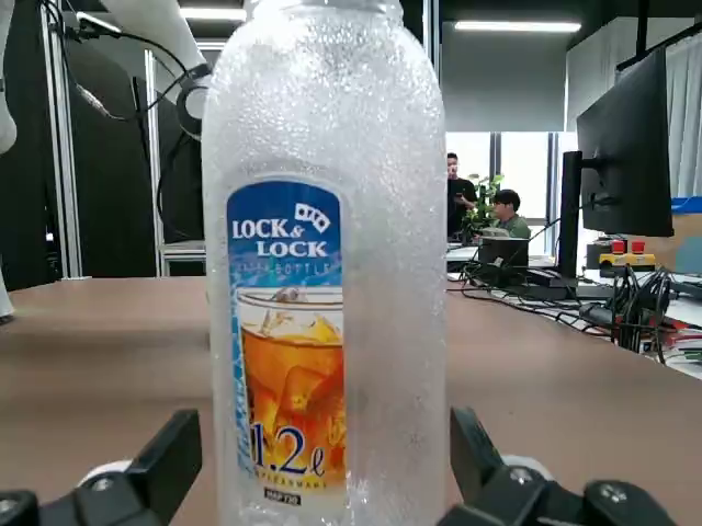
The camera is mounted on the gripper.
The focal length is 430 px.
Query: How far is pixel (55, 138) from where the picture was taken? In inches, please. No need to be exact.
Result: 50 in
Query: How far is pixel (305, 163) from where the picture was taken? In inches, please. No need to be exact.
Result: 5 in
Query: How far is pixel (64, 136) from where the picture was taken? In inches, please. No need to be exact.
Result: 51 in
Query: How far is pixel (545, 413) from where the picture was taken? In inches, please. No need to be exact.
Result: 14 in
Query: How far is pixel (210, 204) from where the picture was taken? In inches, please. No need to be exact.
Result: 6 in
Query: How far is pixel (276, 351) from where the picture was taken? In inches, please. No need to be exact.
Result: 5 in
